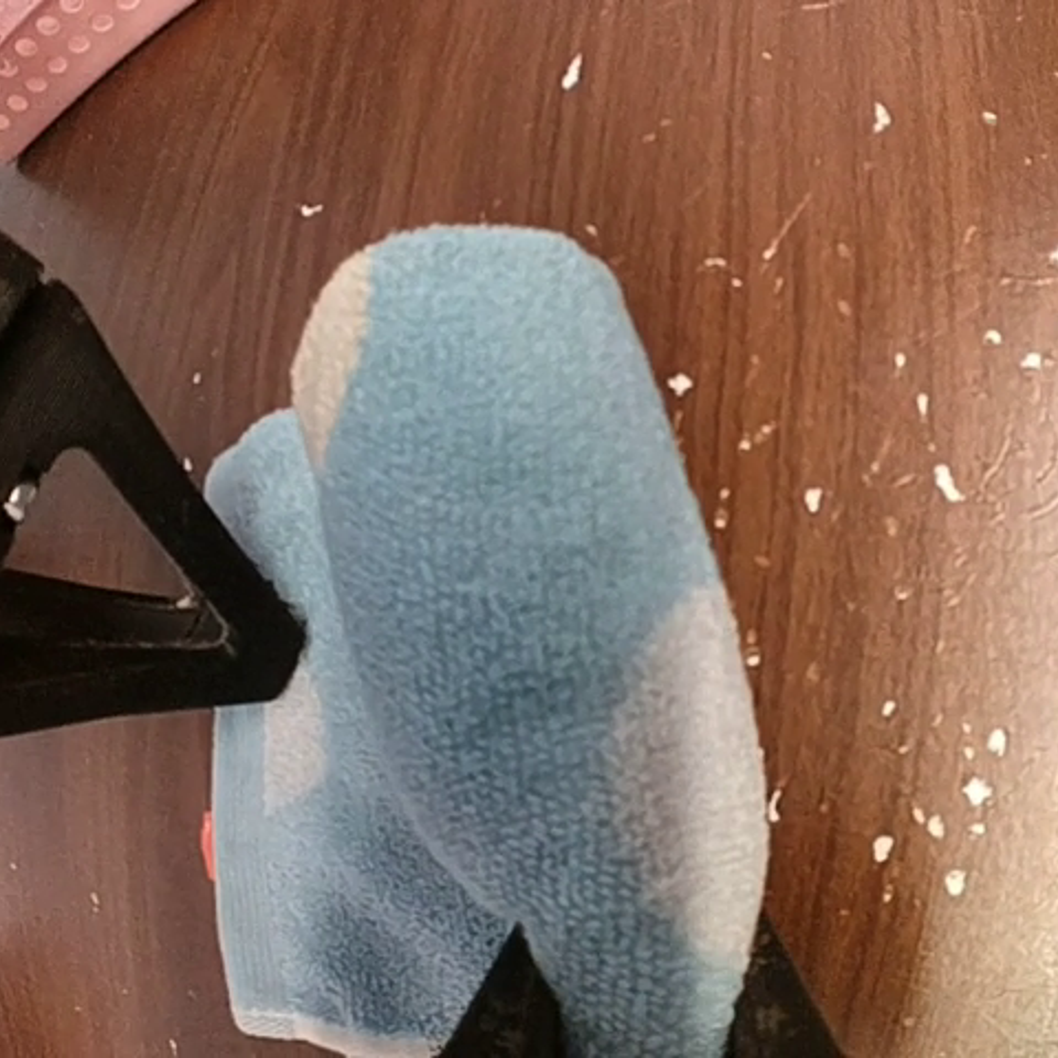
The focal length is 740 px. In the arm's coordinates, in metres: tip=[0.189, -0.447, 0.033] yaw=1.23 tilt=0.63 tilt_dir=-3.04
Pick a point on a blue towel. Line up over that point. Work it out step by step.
Blue towel: pixel (508, 739)
Where the gripper would land: (681, 892)
Offset right in the picture ≈ -0.007 m
Offset up in the picture ≈ 0.031 m
Picture right, in the arm's axes = (cos(yaw), sin(yaw)) = (cos(1.23), sin(1.23)) = (0.334, 0.942)
Picture up, in the arm's axes = (-sin(yaw), cos(yaw)) = (-0.942, 0.334)
Move = offset right × picture right + offset up × picture up = -0.007 × (0.334, 0.942) + 0.031 × (-0.942, 0.334) = (-0.032, 0.004) m
Goal = tip + move = (0.189, -0.447) + (-0.032, 0.004) = (0.157, -0.443) m
Length of the move = √((-0.032)² + 0.004²) = 0.032 m
Lined up before the move (within 0.02 m)? 0.032 ≥ 0.02, so no
